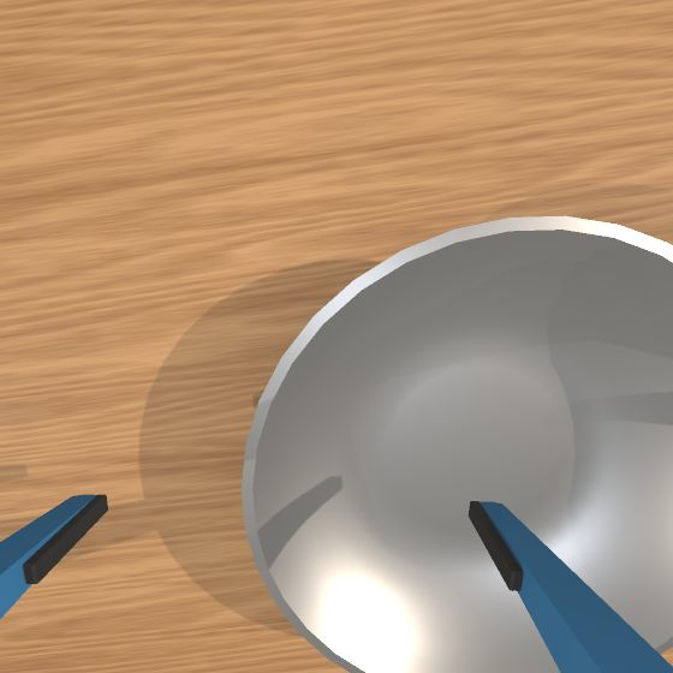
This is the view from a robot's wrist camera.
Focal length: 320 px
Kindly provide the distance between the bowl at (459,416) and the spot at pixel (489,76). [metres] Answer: about 0.104 metres
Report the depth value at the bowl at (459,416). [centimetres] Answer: about 10.8 centimetres
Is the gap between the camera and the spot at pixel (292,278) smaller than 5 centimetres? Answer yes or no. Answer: no
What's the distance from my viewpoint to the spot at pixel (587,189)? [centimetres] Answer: about 9.9 centimetres
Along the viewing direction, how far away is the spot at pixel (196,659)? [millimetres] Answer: about 131 millimetres
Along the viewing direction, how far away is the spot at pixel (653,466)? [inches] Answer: about 4.1 inches
